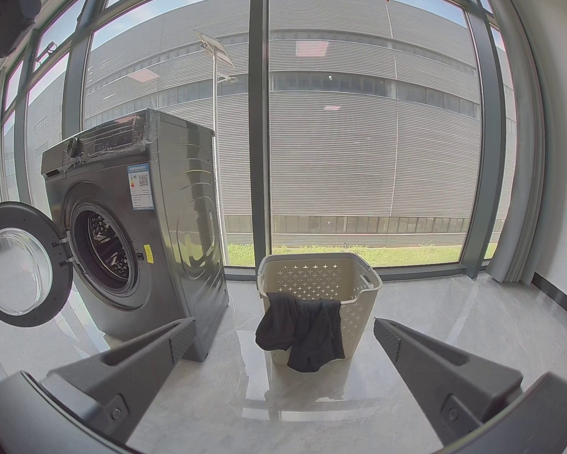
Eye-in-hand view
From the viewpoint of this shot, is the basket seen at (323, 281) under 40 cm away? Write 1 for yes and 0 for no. 0
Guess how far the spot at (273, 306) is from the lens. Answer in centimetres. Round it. 47 cm.
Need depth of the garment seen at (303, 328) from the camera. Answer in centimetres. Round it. 49 cm.
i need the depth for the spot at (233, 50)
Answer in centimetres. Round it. 78 cm.
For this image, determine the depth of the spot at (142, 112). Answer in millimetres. 335 mm.
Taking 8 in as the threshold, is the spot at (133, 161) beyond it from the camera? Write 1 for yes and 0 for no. 1
